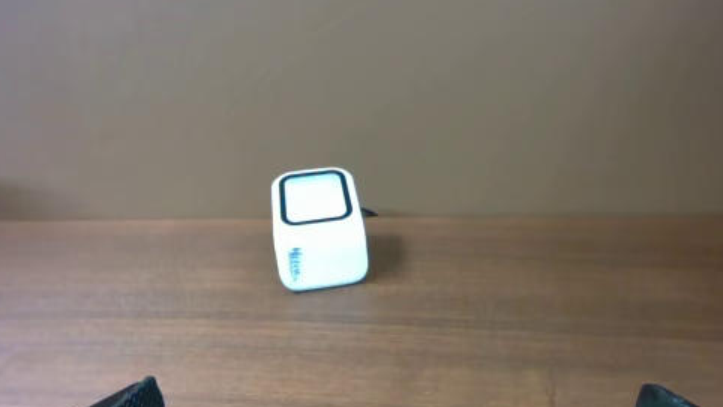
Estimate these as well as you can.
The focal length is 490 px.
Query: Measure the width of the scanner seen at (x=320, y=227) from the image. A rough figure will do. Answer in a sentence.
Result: It's about 9 cm across.
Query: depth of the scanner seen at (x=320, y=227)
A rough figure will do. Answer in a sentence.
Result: It's about 47 cm away.
